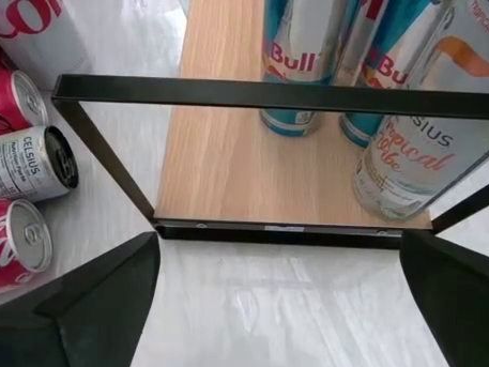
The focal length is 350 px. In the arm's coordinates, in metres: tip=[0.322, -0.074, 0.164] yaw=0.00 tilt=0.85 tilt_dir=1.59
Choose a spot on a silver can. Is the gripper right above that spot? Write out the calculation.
Silver can: at (17, 165)
Spot straight below the gripper: (266, 327)
Error right in the image: about -0.182 m
Error up in the image: about 0.102 m
Image right, in the arm's axes = (cos(yaw), sin(yaw)) = (cos(0.00), sin(0.00)) = (1.000, 0.000)
Image up, in the arm's axes = (-sin(yaw), cos(yaw)) = (0.000, 1.000)
Move = error right * image right + error up * image up = -0.182 * (1.000, 0.000) + 0.102 * (0.000, 1.000) = (-0.182, 0.102) m
Target = tip + move = (0.322, -0.074) + (-0.182, 0.102) = (0.140, 0.028) m
Distance to move = sqrt((-0.182)^2 + 0.102^2) = 0.209 m
Lined up (within 0.02 m)? 0.209 >= 0.02, so no
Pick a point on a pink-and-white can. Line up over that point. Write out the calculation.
Pink-and-white can: at (29, 25)
Spot straight below the gripper: (266, 327)
Error right in the image: about -0.189 m
Error up in the image: about 0.213 m
Image right, in the arm's axes = (cos(yaw), sin(yaw)) = (cos(0.00), sin(0.00)) = (1.000, 0.000)
Image up, in the arm's axes = (-sin(yaw), cos(yaw)) = (0.000, 1.000)
Move = error right * image right + error up * image up = -0.189 * (1.000, 0.000) + 0.213 * (0.000, 1.000) = (-0.189, 0.213) m
Target = tip + move = (0.322, -0.074) + (-0.189, 0.213) = (0.133, 0.139) m
Distance to move = sqrt((-0.189)^2 + 0.213^2) = 0.285 m
Lined up before the move (within 0.02 m)? 0.285 >= 0.02, so no
